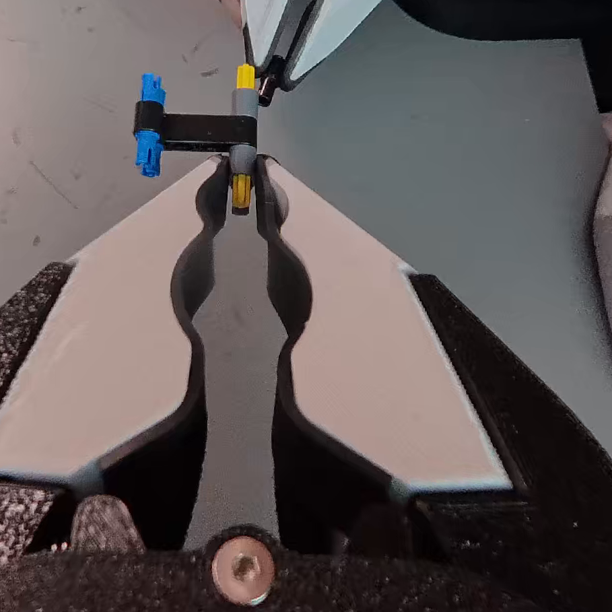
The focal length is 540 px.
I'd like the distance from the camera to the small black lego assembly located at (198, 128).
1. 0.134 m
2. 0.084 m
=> 1. 0.134 m
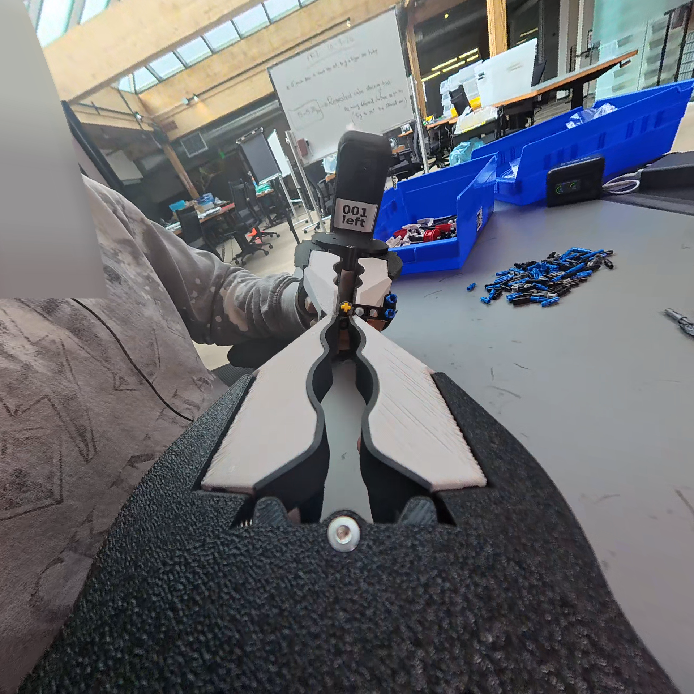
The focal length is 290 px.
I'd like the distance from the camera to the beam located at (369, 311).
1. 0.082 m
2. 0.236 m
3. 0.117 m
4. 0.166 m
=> 4. 0.166 m
